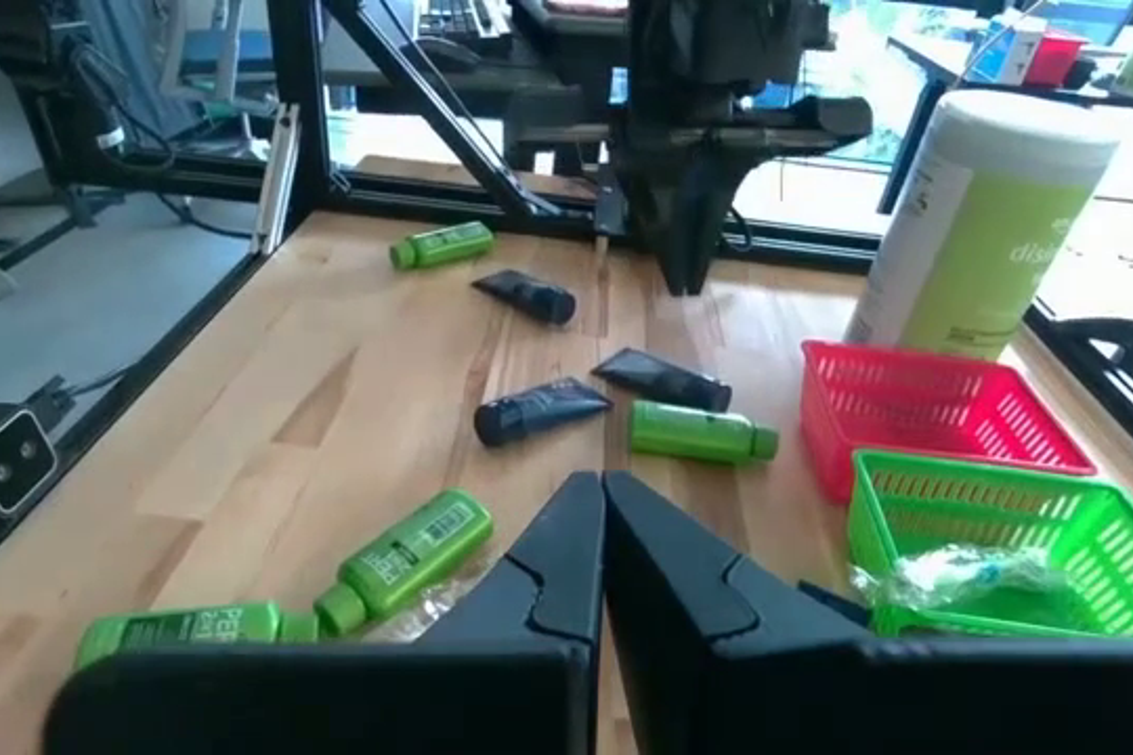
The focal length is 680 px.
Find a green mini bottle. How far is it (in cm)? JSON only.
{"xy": [450, 244], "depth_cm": 63.3}
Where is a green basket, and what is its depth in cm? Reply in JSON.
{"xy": [930, 502], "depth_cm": 39.5}
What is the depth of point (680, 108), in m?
0.324
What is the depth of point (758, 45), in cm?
27.6
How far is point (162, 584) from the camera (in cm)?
34.0
